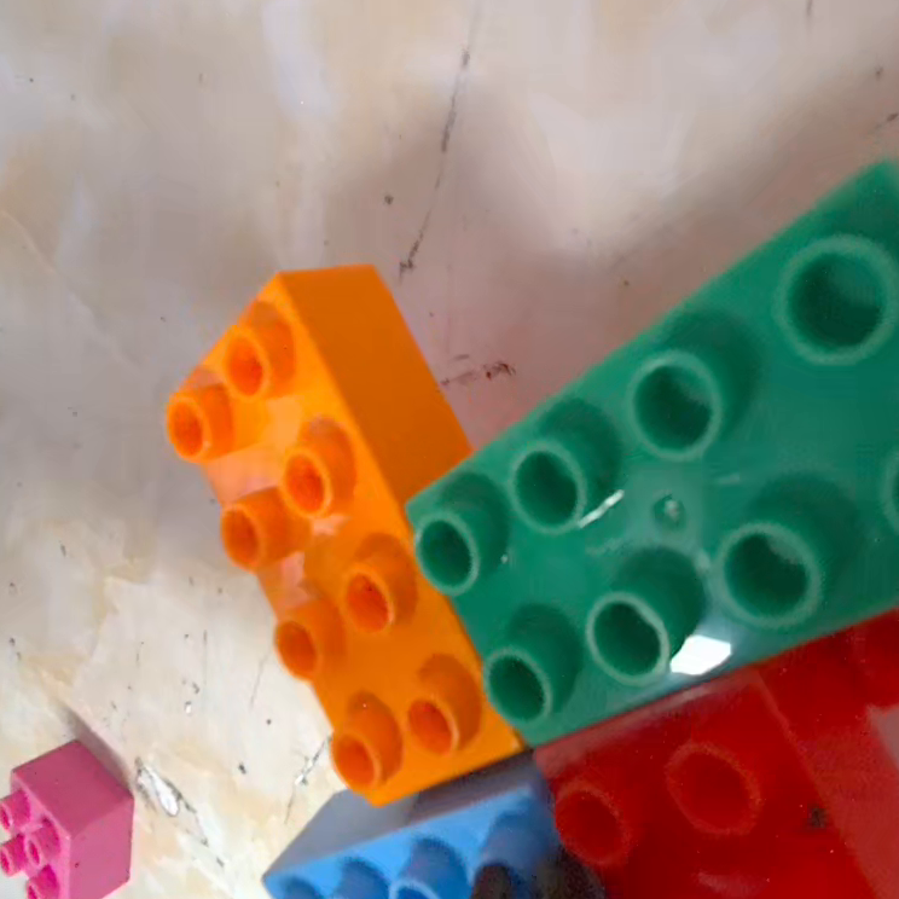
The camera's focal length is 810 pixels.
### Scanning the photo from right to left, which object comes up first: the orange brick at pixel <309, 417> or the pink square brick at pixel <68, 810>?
the orange brick

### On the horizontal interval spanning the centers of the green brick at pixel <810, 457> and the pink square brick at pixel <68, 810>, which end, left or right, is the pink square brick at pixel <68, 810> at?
left

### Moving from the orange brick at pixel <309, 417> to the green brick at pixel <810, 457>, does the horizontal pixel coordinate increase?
yes

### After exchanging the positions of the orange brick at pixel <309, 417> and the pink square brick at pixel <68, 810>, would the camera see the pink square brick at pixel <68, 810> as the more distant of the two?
no

